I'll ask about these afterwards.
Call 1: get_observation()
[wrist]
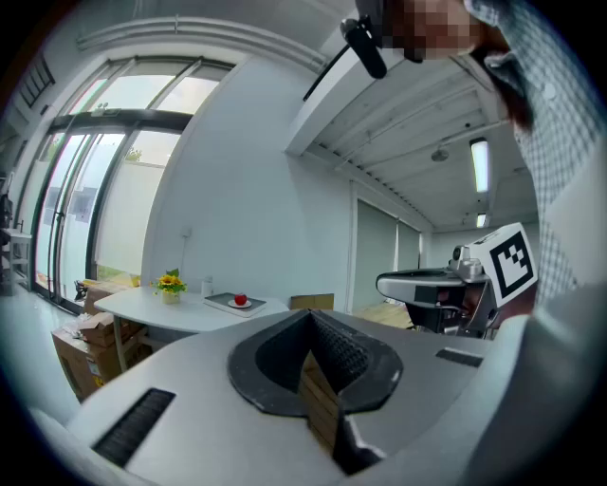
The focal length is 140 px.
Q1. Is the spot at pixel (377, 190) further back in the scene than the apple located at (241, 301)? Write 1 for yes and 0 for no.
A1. 1

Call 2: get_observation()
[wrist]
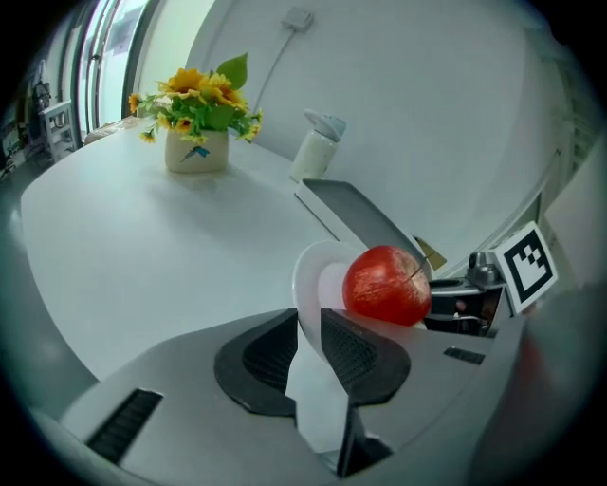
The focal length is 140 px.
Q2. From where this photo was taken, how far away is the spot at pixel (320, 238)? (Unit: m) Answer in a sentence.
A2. The camera is 0.25 m from the spot at pixel (320, 238).

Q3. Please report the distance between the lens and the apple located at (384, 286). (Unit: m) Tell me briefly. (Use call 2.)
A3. About 0.11 m.

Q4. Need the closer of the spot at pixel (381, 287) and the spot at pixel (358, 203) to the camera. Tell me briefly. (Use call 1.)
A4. The spot at pixel (381, 287), it seems.

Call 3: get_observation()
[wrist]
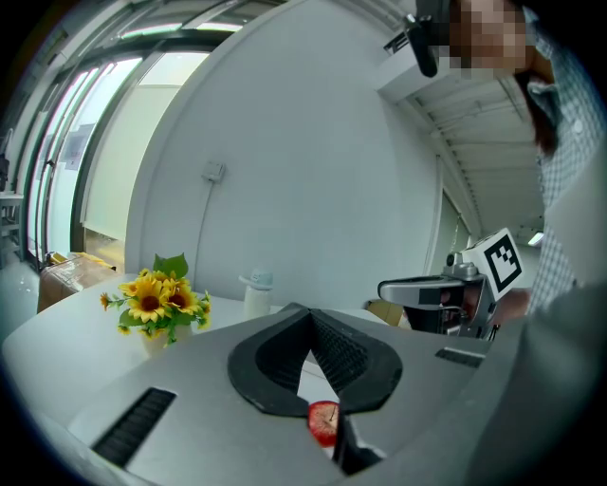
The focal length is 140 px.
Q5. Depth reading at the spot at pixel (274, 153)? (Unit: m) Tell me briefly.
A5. 0.60 m, roughly.

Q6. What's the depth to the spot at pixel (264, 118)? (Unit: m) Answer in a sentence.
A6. It's about 0.56 m away.

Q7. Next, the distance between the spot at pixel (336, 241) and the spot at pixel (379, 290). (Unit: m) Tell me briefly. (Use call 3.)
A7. Straight line: 0.61 m.

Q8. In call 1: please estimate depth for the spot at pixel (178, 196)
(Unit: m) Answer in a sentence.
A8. Its depth is about 1.01 m.

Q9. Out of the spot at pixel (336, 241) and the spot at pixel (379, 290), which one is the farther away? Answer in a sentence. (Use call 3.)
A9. I'd go with the spot at pixel (336, 241).

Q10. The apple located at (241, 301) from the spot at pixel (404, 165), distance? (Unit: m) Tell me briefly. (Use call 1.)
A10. 2.58 m

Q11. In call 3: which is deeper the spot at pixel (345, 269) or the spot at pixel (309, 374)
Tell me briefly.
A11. The spot at pixel (345, 269).

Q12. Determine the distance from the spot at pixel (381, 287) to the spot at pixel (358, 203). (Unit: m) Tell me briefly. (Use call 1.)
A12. About 2.35 m, straight-line.

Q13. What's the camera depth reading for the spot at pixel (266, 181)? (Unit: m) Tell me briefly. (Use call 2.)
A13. 0.29 m.

